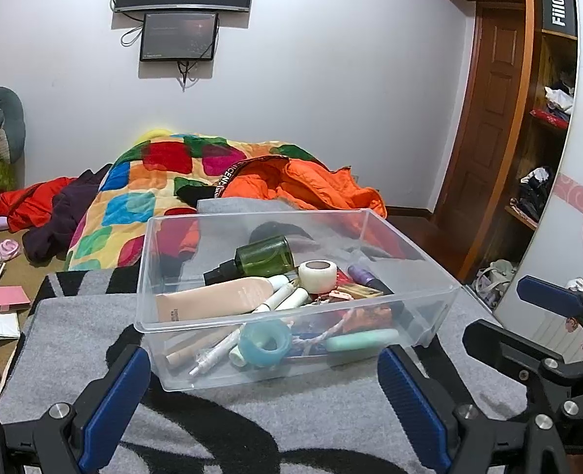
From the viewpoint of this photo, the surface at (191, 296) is 22 cm away.
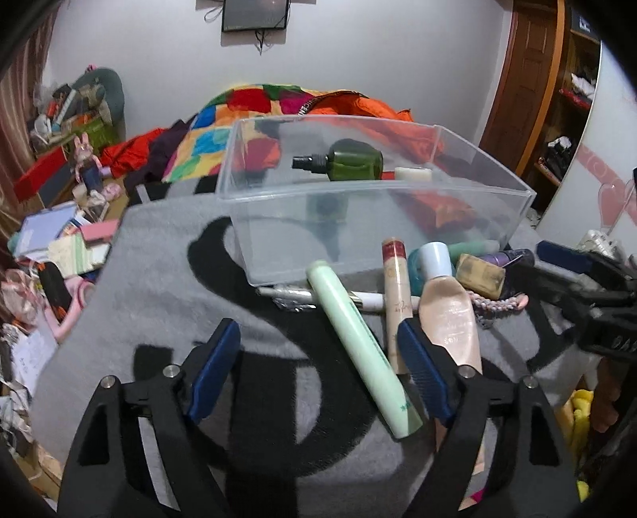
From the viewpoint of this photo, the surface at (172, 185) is 25 cm away.
